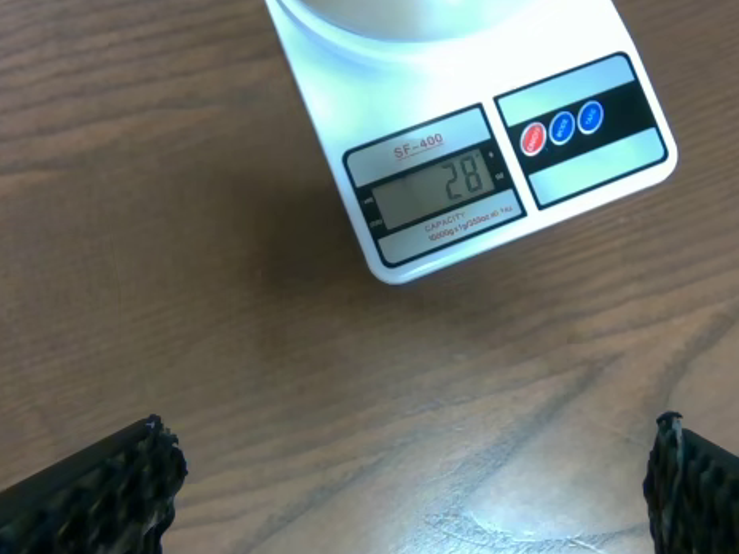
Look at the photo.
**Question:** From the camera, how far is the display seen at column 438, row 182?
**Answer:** 22.5 cm

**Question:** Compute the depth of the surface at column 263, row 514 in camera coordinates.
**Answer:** 22.0 cm

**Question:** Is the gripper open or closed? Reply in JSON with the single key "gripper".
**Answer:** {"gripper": "open"}

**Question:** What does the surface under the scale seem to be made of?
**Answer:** It seems to be made of wood or a wood-look material.

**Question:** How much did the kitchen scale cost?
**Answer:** Can't tell from the photo.

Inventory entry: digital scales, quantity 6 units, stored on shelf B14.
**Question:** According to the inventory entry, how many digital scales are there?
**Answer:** 6 units

